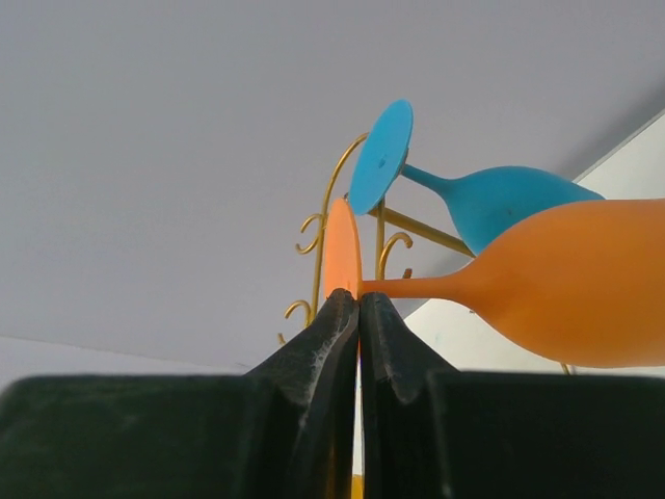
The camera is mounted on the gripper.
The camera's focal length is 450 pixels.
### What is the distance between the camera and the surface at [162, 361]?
100.0 cm.

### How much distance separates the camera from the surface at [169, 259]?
71.7 cm.

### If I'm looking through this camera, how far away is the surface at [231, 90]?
48.6 cm.

